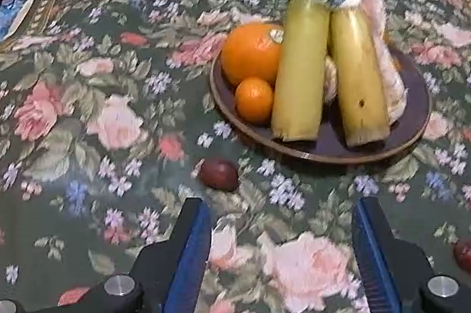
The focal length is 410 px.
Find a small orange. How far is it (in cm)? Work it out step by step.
Position in the image: (255, 98)
Edge pixels: (251, 123), (255, 78)
Size in pixels = √((255 - 251)² + (123 - 78)²) = 45 px
Actual size ≈ 3.4 cm
Depth = focal length · actual size / size in pixels = 410 · 3.4 / 45 = 31.0 cm
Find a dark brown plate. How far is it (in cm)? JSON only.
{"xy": [328, 149], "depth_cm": 30.8}
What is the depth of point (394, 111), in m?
0.320
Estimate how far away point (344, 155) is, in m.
0.296
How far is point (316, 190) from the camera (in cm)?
29.0
